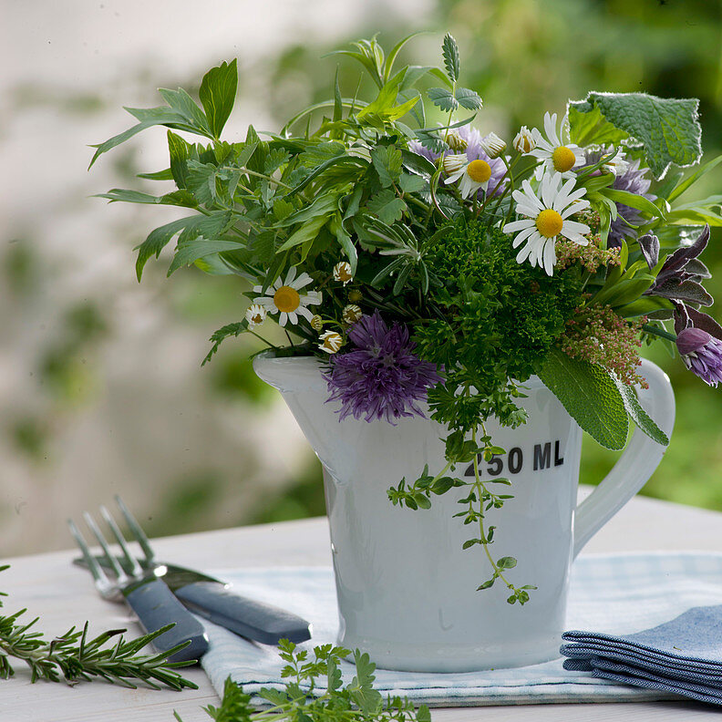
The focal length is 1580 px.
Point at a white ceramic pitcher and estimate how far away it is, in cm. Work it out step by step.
Location: (425, 546)
Edge pixels: (332, 525), (635, 492)
Apparent size = sqrt((635 - 332)^2 + (525 - 492)^2) = 305 px
Physical size ≈ 11.4 cm
Depth = focal length * physical size / apparent size = 1580 * 11.4 / 305 = 59.1 cm
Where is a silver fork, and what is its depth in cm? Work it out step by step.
Location: (141, 592)
Edge pixels: (71, 521), (200, 655)
Apparent size = sqrt((200 - 71)^2 + (655 - 521)^2) = 186 px
Physical size ≈ 7.7 cm
Depth = focal length * physical size / apparent size = 1580 * 7.7 / 186 = 65.4 cm
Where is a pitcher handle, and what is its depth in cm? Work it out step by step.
Location: (629, 459)
Edge pixels: (577, 555), (669, 381)
Apparent size = sqrt((669 - 577)^2 + (555 - 381)^2) = 197 px
Physical size ≈ 7.8 cm
Depth = focal length * physical size / apparent size = 1580 * 7.8 / 197 = 62.6 cm
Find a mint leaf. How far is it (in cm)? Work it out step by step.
Location: (651, 126)
Edge pixels: (570, 102), (701, 149)
Apparent size = sqrt((701 - 570)^2 + (149 - 102)^2) = 139 px
Physical size ≈ 4.8 cm
Depth = focal length * physical size / apparent size = 1580 * 4.8 / 139 = 54.6 cm
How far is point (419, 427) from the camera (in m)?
0.573
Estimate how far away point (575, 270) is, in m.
0.553
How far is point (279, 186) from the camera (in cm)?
55.8
